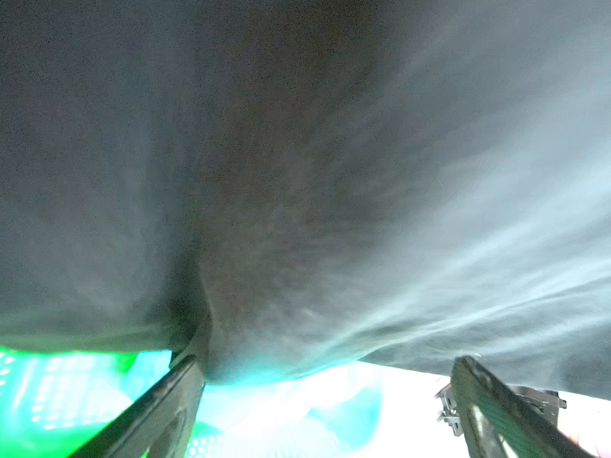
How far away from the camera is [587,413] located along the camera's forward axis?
1.113 feet

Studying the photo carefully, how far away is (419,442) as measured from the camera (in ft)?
1.294

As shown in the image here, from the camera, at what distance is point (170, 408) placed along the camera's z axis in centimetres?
8.2

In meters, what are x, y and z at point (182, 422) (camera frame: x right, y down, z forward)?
(-0.040, 0.060, 0.088)

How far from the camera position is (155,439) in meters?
0.079

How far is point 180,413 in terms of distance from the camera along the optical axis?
8.8 centimetres

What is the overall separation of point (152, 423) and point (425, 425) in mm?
485

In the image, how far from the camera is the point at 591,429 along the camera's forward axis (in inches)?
13.19

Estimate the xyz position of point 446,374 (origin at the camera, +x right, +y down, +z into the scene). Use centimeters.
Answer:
(7.9, 7.6, 13.8)

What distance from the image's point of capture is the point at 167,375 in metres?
0.085

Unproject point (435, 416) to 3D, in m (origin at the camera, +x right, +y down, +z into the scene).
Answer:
(0.225, 0.303, 0.429)

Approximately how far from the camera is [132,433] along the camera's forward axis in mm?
68

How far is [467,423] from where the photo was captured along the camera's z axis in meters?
0.082
